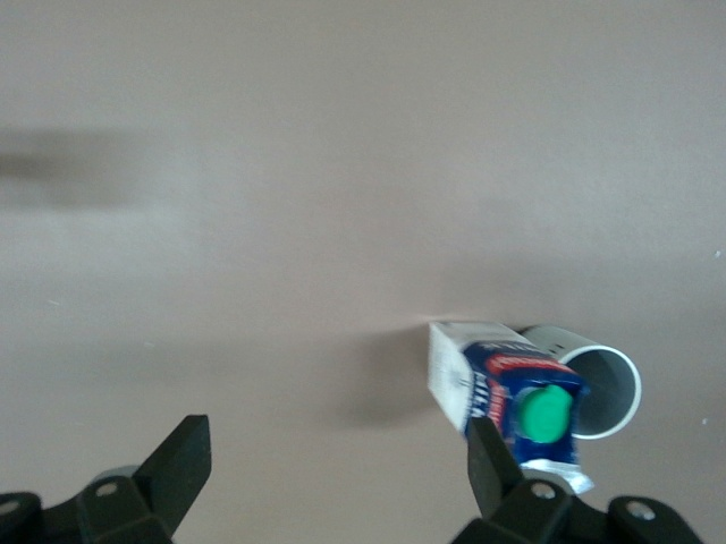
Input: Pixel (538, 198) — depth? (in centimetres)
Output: 44.9
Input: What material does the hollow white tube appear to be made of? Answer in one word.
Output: Plastic
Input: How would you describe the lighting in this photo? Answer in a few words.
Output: Dim, with soft shadows
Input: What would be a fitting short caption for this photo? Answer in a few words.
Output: Gripper near a carton and tube
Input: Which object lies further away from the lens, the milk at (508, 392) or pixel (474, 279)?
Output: pixel (474, 279)
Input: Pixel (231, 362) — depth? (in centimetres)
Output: 45.3
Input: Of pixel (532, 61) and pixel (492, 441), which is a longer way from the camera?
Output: pixel (532, 61)
